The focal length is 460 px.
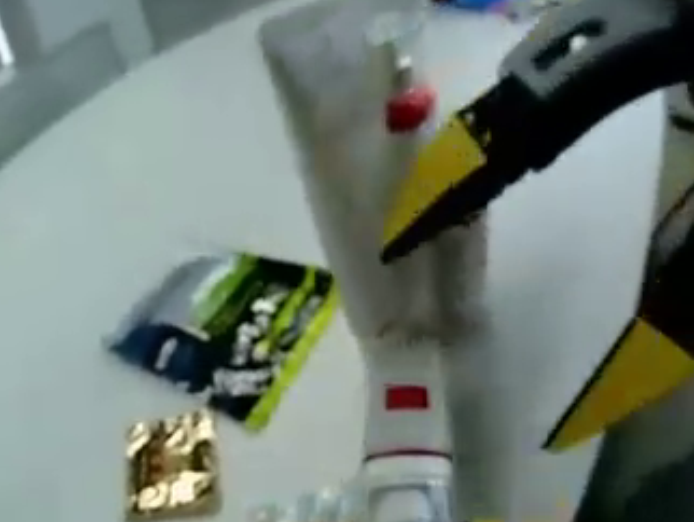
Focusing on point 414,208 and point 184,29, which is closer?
point 414,208

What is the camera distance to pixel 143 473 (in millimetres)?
225

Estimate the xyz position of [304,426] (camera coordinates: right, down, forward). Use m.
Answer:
(-0.023, 0.086, 0.231)

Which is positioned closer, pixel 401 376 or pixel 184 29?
pixel 401 376

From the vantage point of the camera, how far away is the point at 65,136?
0.75 meters

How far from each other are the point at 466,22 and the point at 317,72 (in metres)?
0.75

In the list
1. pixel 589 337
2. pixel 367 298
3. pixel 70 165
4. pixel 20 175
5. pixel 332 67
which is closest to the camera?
pixel 332 67

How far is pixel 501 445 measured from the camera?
0.20 m

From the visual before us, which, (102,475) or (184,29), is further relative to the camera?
(184,29)

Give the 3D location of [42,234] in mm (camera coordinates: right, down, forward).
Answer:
(-376, -48, 474)

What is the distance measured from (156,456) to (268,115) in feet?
1.37

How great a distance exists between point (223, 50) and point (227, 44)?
0.187 feet

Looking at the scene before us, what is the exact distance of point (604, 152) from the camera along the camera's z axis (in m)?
0.37

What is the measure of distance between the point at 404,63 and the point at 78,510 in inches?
11.84

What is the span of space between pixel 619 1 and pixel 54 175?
737mm

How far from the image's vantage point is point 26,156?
76.4 cm

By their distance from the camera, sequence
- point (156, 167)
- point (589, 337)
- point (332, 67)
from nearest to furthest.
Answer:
point (332, 67) < point (589, 337) < point (156, 167)

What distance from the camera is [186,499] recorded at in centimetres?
21.0

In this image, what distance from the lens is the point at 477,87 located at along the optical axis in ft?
1.65

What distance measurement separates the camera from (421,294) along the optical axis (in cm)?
22.6

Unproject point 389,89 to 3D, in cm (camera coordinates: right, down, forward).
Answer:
(1.7, -7.5, 18.9)

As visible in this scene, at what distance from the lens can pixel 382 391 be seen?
16.4 centimetres

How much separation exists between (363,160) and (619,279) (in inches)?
7.79
